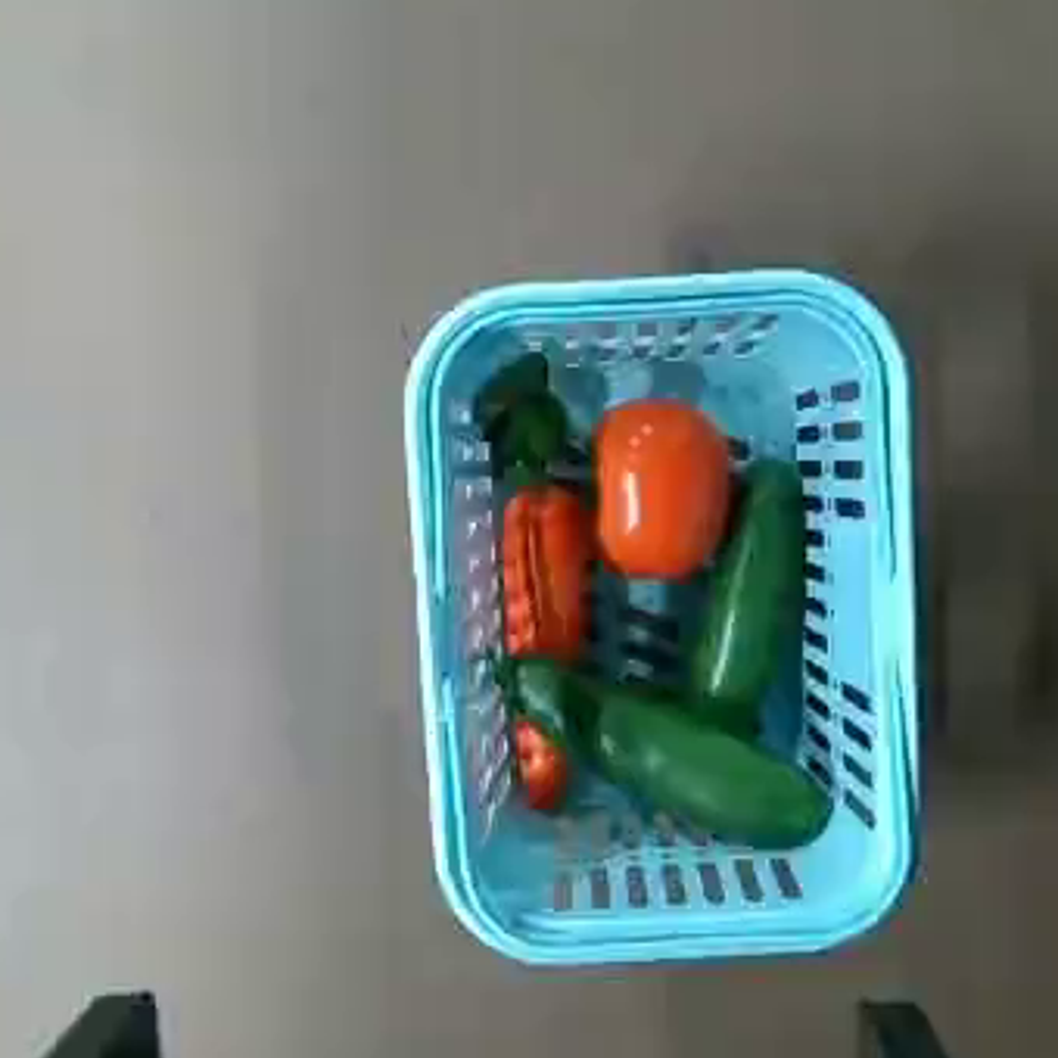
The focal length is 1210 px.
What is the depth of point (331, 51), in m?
0.601
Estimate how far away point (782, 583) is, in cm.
58.9
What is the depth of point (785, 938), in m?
0.485
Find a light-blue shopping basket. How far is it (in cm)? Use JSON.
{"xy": [462, 882], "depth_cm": 48.4}
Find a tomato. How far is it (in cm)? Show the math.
Pixel: (664, 483)
Opposite edges: (662, 399), (662, 580)
Apparent size = 580 - 399 = 181 px
Real size: about 8.4 cm
Distance from the camera = focal length * real size / apparent size = 1210 * 8.4 / 181 = 56.2 cm
